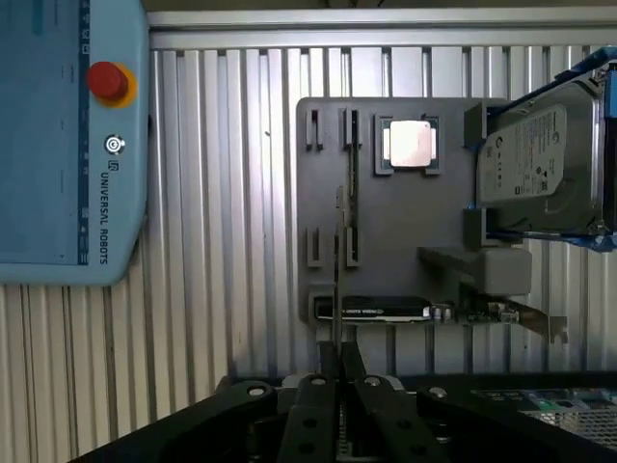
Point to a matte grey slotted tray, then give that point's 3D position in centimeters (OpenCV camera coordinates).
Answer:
[406,231], at (9.5, -0.4, 36.7)

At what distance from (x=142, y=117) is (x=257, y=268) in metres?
0.171

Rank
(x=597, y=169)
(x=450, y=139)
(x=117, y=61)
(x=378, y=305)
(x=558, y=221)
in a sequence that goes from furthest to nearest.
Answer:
(x=450, y=139)
(x=117, y=61)
(x=378, y=305)
(x=558, y=221)
(x=597, y=169)

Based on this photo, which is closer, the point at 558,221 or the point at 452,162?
the point at 558,221

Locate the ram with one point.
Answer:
(335, 281)

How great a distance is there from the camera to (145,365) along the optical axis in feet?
1.225

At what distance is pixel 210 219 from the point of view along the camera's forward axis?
370 mm

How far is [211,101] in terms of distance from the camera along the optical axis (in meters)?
0.367

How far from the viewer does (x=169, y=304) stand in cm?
37.4

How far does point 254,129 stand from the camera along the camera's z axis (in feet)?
1.213

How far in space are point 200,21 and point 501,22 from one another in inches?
11.60

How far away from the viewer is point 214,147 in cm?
36.9

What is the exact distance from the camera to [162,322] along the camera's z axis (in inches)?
14.70

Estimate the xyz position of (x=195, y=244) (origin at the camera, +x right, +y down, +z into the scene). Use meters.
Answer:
(-0.110, 0.008, 0.371)

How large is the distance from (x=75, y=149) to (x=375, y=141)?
26.6 cm

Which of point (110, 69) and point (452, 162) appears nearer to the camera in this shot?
point (110, 69)

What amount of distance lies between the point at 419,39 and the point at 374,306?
264mm

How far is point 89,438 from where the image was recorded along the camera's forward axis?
0.376 metres

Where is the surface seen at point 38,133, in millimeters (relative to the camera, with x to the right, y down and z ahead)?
(-235, -89, 327)
